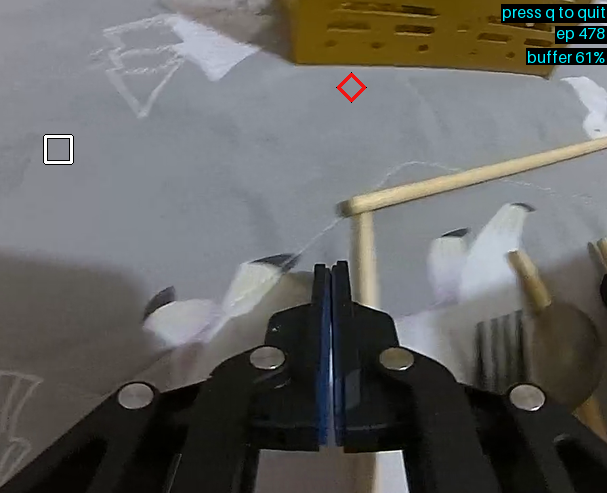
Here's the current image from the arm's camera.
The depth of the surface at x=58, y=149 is 0.14 meters.
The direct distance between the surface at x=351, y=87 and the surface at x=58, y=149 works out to 0.13 meters.
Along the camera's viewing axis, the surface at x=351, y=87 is 0.17 meters out.
